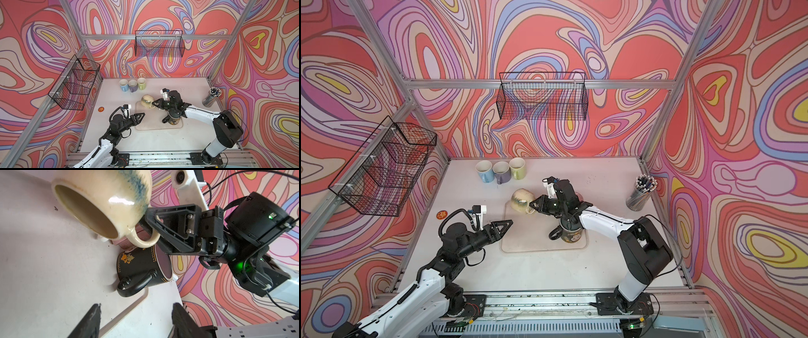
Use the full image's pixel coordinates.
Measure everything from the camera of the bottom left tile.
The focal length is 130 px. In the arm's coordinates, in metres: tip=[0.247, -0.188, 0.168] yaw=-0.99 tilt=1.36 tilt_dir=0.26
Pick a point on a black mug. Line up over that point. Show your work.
Black mug: pixel (140, 267)
Spot straight below the gripper: (26, 333)
Error right in the image ≈ 0.146 m
Error up in the image ≈ 0.126 m
Image right, in the arm's axes = (cos(yaw), sin(yaw)) = (cos(-0.99), sin(-0.99)) = (0.549, -0.836)
Image up, in the arm's axes = (-sin(yaw), cos(yaw)) = (0.836, 0.549)
Move = error right * image right + error up * image up = 0.146 * (0.549, -0.836) + 0.126 * (0.836, 0.549) = (0.185, -0.053) m
Target = tip + move = (0.247, -0.188) + (0.185, -0.053) = (0.432, -0.241) m
Length of the move = sqrt(0.185^2 + (-0.053)^2) = 0.192 m
Lined up already (within 0.02 m)? 0.192 >= 0.02, so no
